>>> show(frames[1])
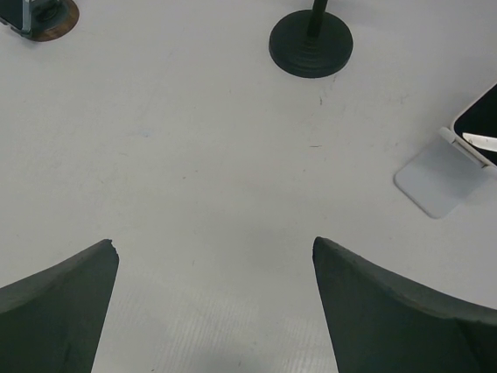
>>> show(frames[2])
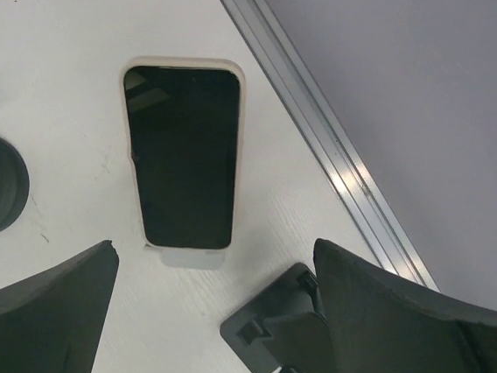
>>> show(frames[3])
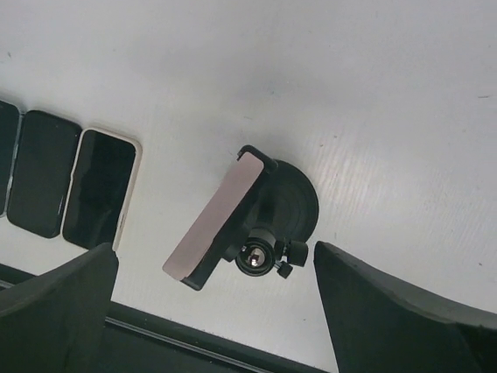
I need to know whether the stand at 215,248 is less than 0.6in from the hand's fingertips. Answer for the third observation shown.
No.

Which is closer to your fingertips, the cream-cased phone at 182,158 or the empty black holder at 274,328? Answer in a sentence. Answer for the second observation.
Between the cream-cased phone at 182,158 and the empty black holder at 274,328, my fingertips are closest to the cream-cased phone.

